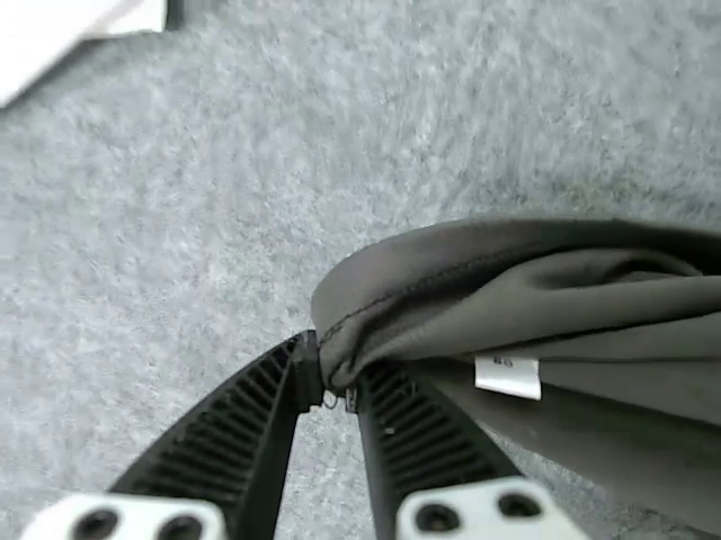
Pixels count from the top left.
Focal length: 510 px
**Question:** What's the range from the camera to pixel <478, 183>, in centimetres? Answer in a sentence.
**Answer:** The depth of pixel <478, 183> is 17.3 centimetres.

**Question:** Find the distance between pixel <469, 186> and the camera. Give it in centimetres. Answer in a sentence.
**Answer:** The depth of pixel <469, 186> is 17.3 centimetres.

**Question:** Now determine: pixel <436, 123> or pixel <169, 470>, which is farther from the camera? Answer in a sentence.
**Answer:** Out of pixel <436, 123> and pixel <169, 470>, the one further from the camera is pixel <436, 123>.

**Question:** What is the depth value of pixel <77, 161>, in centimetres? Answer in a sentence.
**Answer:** The range from the camera to pixel <77, 161> is 19.2 centimetres.

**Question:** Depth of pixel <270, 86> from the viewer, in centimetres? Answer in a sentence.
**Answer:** The depth of pixel <270, 86> is 17.8 centimetres.

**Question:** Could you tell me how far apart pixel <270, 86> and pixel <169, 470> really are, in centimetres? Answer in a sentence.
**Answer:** The distance separating pixel <270, 86> and pixel <169, 470> is roughly 13.4 centimetres.

